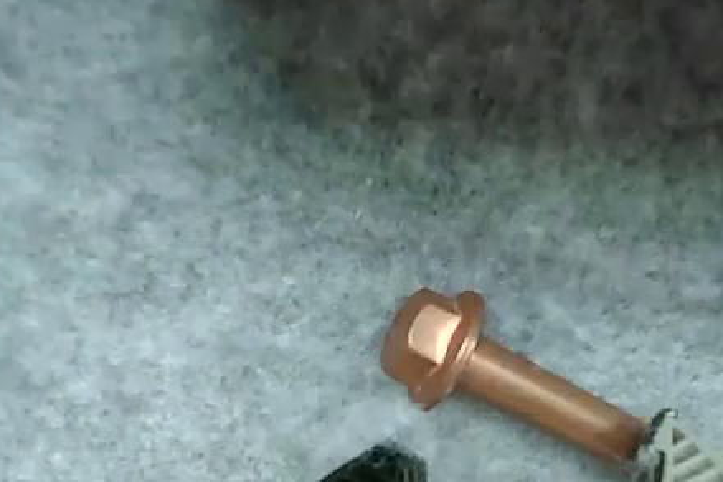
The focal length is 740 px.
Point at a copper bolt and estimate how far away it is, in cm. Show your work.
Position in the image: (436, 354)
Opposite edges: (398, 311), (574, 445)
Apparent size = sqrt((574 - 398)^2 + (445 - 311)^2) = 221 px
Physical size: about 3.6 cm
Distance from the camera = focal length * physical size / apparent size = 740 * 3.6 / 221 = 12.1 cm
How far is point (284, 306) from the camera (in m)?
0.117
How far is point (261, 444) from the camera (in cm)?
12.9
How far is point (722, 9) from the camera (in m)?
0.094
